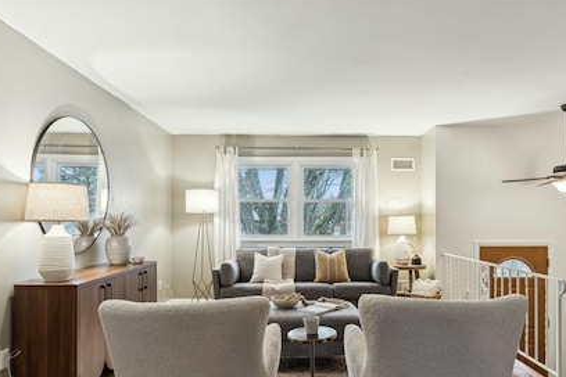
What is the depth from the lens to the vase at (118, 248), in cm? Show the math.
Opposite edges: (118, 235), (118, 265)
Physical size parallel to the image plane: about 27.5 cm
Size in pixels = 265 - 235 = 30 px
Focal length: about 460 px
Distance = focal length * physical size / size in pixels = 460 * 27.5 / 30 = 421.7 cm
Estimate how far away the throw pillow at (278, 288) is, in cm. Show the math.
Opposite edges: (261, 290), (295, 288)
Physical size parallel to the image plane: about 34.8 cm
Size in pixels = sqrt((295 - 261)^2 + (290 - 288)^2) = 34 px
Distance = focal length * physical size / size in pixels = 460 * 34.8 / 34 = 470.8 cm
